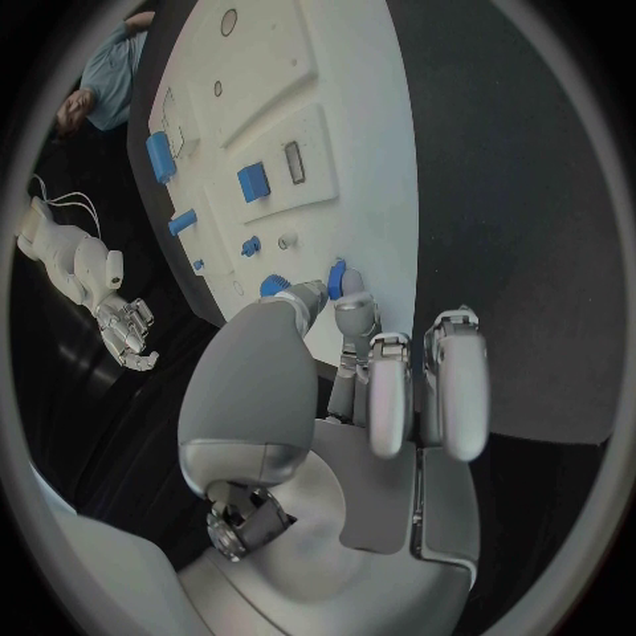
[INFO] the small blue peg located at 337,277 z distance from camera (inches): 5.1
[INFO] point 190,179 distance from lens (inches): 7.0
